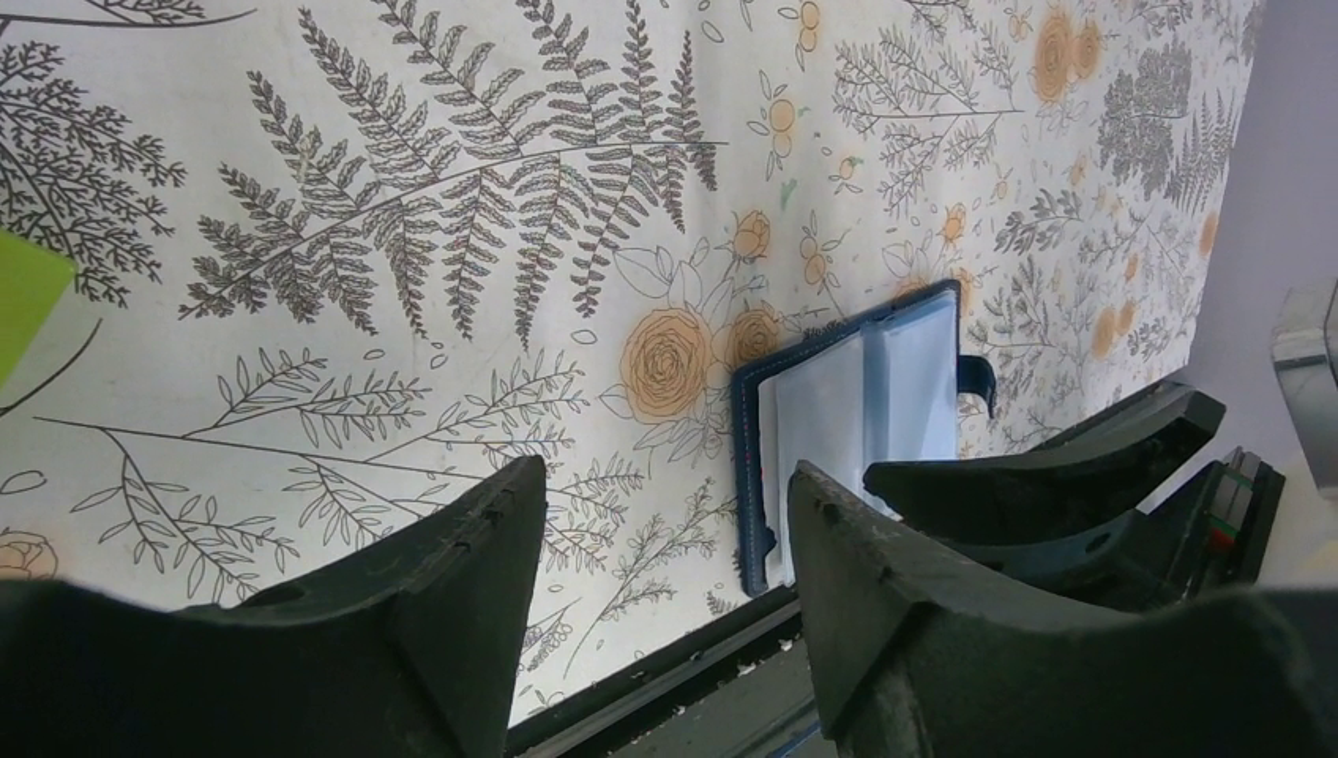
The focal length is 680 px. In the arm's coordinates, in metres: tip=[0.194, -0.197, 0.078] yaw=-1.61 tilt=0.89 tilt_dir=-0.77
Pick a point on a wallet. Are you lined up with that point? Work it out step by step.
Wallet: pixel (843, 403)
Where the gripper would land, going straight down: (515, 404)
Offset right in the image ≈ 0.141 m
Offset up in the image ≈ -0.022 m
Image right, in the arm's axes = (cos(yaw), sin(yaw)) = (cos(-1.61), sin(-1.61)) = (-0.039, -0.999)
Image up, in the arm's axes = (-sin(yaw), cos(yaw)) = (0.999, -0.039)
Move = offset right × image right + offset up × image up = 0.141 × (-0.039, -0.999) + (-0.022) × (0.999, -0.039) = (-0.027, -0.140) m
Target = tip + move = (0.194, -0.197) + (-0.027, -0.140) = (0.167, -0.337) m
Length of the move = √((-0.027)² + (-0.140)²) = 0.143 m
Lined up (within 0.02 m)? 0.143 ≥ 0.02, so no
